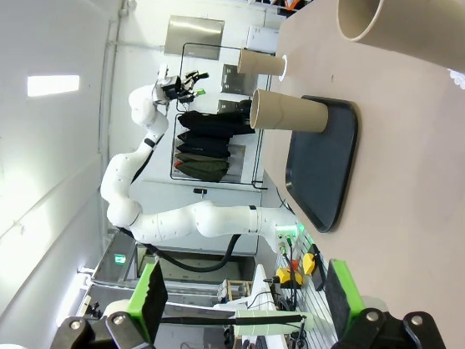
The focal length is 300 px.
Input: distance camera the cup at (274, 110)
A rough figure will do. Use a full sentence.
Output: The depth of the cup at (274, 110) is 59 cm.
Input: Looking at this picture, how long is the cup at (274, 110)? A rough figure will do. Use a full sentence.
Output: At full length, the cup at (274, 110) measures close to 17 cm.
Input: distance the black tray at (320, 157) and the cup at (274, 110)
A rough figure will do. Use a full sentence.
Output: The vector from the black tray at (320, 157) to the cup at (274, 110) has a length of 16 cm.
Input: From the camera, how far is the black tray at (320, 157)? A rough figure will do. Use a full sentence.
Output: Relative to the camera, the black tray at (320, 157) sits at a depth of 66 cm.
